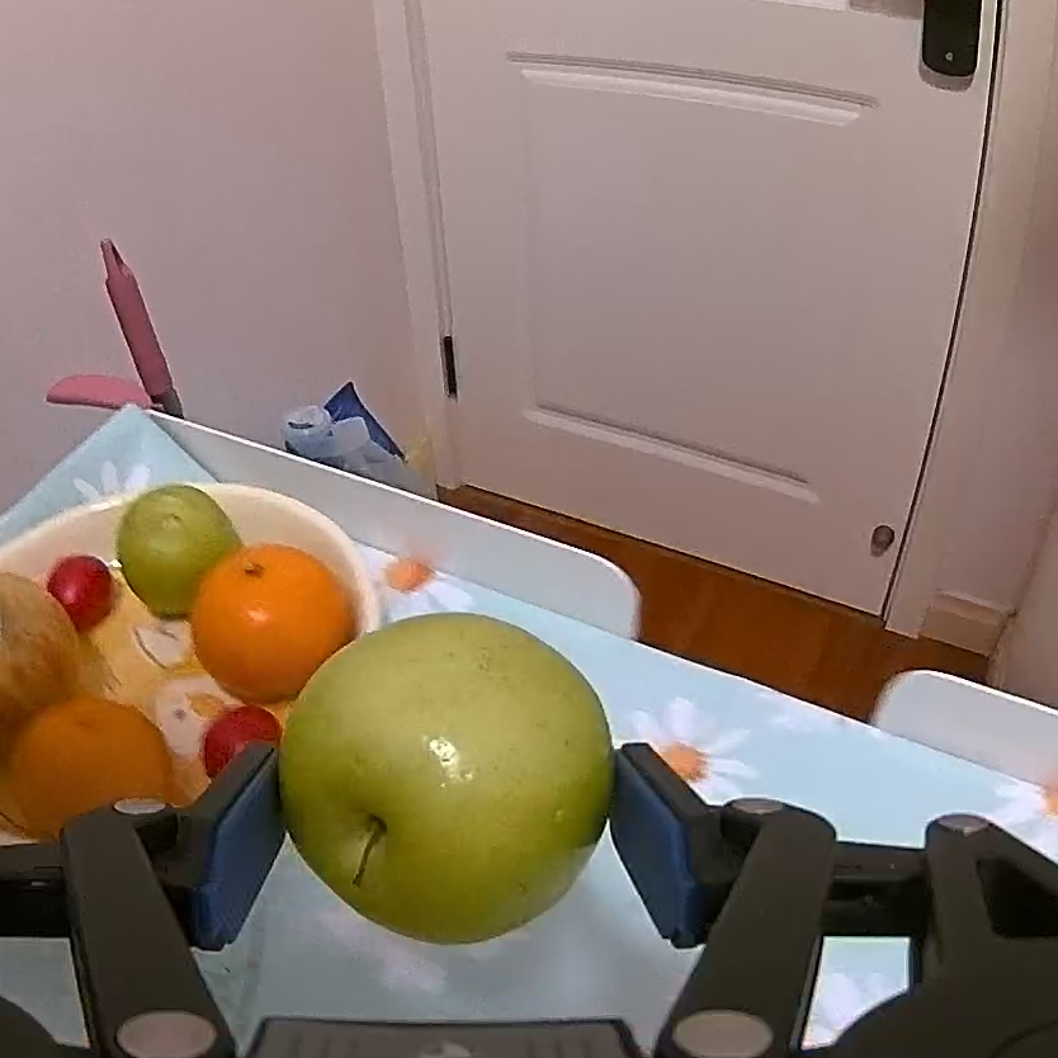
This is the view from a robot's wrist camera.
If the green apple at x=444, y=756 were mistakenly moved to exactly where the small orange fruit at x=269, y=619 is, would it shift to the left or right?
left
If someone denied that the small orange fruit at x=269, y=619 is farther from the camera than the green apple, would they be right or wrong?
wrong
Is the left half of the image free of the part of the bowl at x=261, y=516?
no
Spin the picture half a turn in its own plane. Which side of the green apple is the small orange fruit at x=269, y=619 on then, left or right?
right
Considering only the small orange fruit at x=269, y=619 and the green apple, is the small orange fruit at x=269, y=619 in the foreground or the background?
the background
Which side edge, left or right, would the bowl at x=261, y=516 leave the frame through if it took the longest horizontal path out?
right
